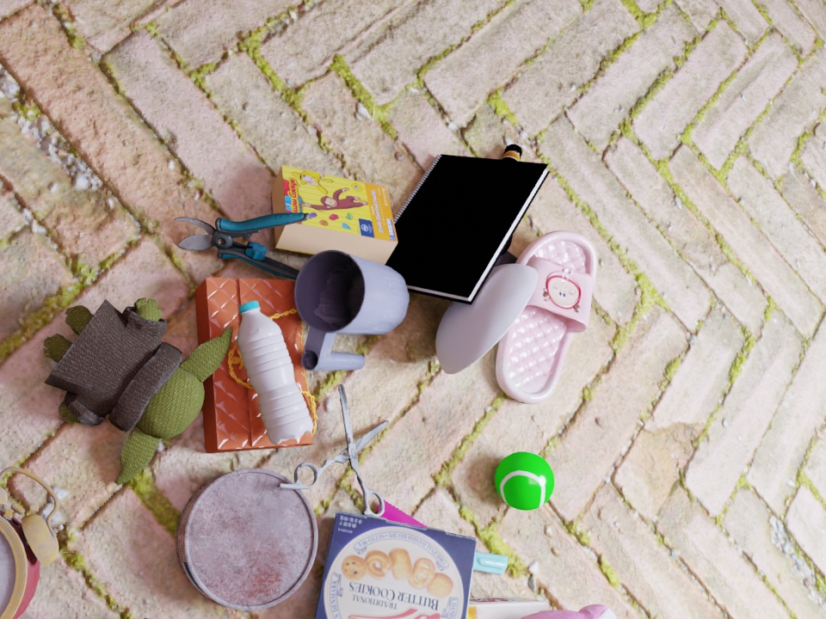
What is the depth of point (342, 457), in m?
0.80
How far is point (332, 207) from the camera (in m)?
0.85
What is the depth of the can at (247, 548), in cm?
76.2
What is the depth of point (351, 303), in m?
0.79
